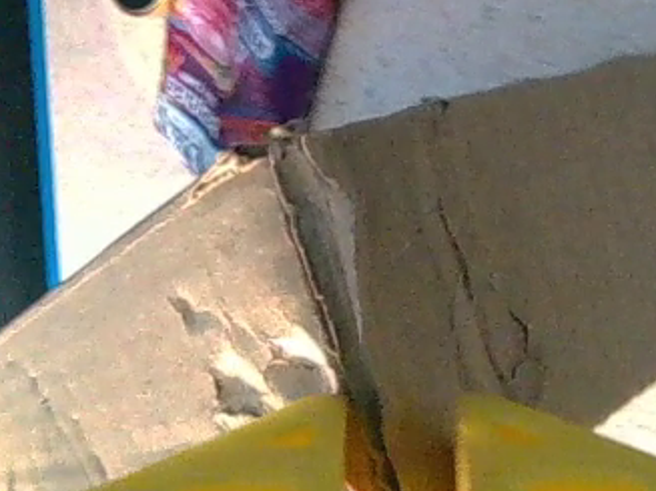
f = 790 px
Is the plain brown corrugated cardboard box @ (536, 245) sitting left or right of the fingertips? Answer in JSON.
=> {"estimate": "right"}
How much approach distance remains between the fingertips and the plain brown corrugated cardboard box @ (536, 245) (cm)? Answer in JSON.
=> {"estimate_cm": 3.1}
